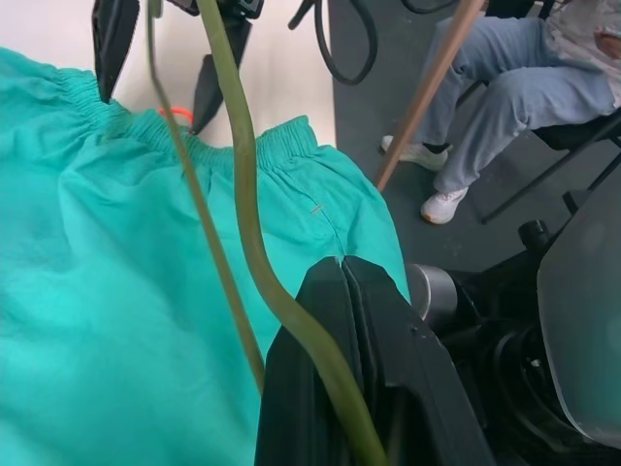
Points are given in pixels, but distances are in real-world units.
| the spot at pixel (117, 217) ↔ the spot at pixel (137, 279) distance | 1.9 inches |
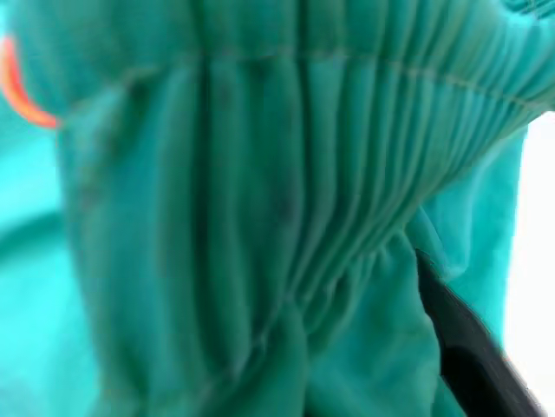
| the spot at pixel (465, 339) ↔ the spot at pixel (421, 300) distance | 0.4 inches |
